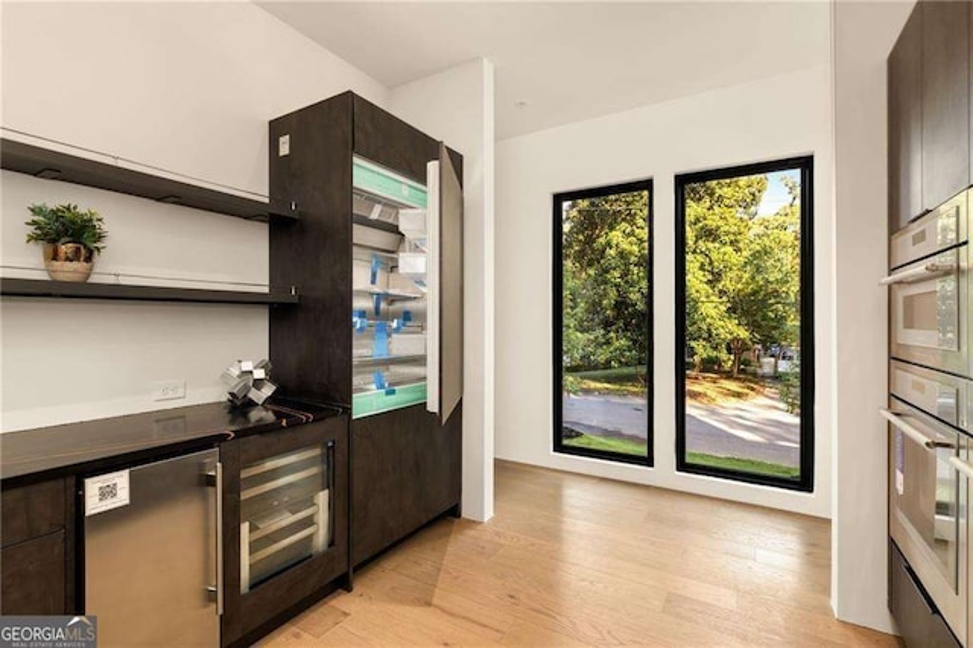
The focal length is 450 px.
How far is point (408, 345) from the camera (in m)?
2.656
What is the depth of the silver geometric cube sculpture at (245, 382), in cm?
215.2
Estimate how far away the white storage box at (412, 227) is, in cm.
254.7
